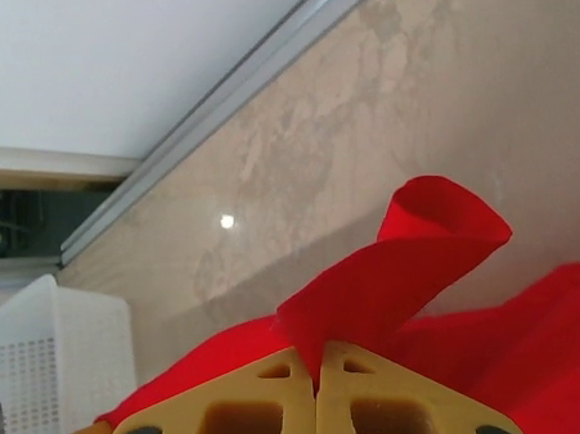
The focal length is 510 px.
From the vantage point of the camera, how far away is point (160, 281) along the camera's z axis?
62.7cm

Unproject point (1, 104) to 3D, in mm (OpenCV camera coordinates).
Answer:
(-331, -130, 589)

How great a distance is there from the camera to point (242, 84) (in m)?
0.517

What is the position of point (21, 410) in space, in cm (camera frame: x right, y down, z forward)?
(-41.1, 29.5, 81.2)

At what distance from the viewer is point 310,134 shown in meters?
0.425

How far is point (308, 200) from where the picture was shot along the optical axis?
42.8 centimetres

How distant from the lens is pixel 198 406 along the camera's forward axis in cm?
6.8

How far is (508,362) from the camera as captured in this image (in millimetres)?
271

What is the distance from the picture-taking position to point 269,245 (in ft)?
1.533

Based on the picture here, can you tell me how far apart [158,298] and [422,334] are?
0.390 meters

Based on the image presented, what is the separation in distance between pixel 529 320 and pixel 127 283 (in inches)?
21.53

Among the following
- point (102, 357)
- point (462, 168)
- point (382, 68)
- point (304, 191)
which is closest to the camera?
point (462, 168)

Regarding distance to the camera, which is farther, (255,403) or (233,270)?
(233,270)

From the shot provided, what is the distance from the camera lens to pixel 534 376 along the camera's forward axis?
260 mm

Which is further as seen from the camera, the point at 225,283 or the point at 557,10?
the point at 225,283

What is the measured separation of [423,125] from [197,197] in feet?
0.982

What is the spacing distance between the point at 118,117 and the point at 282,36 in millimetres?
304

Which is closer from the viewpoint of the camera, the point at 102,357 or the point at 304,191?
the point at 304,191

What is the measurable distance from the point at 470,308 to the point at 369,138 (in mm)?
142

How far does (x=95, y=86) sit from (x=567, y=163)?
1.678ft

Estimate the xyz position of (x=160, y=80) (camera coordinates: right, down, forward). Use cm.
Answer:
(-15.5, -16.4, 60.4)

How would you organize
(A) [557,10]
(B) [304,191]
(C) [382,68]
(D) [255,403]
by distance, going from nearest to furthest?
(D) [255,403] → (A) [557,10] → (C) [382,68] → (B) [304,191]

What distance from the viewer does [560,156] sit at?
0.890 feet
